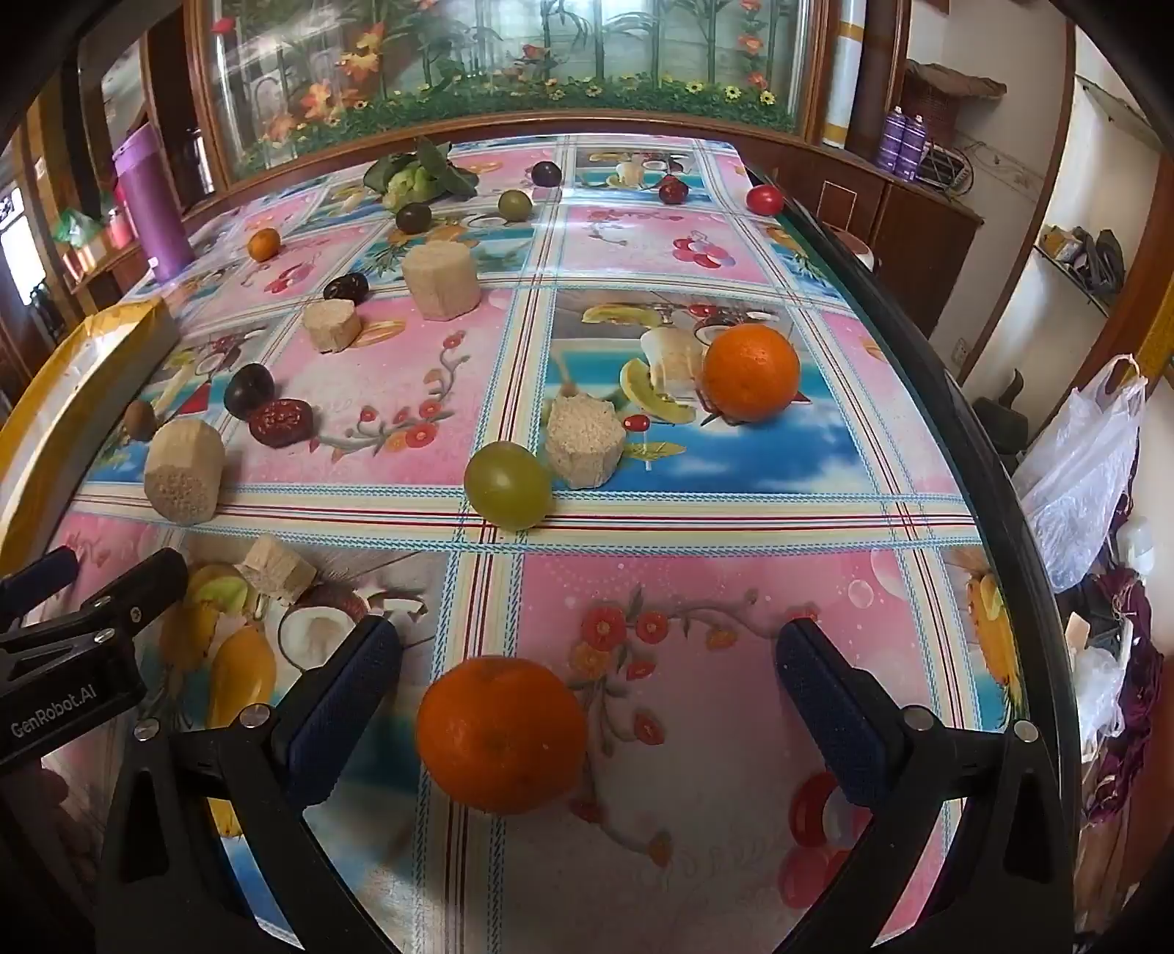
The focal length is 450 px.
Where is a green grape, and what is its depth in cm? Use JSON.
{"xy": [508, 485], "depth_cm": 12.1}
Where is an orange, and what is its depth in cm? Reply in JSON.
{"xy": [500, 733], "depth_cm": 7.4}
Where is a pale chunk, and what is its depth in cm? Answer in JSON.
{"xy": [585, 439], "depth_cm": 13.3}
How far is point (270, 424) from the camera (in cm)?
14.4
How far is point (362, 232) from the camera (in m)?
0.29
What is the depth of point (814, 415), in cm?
16.4
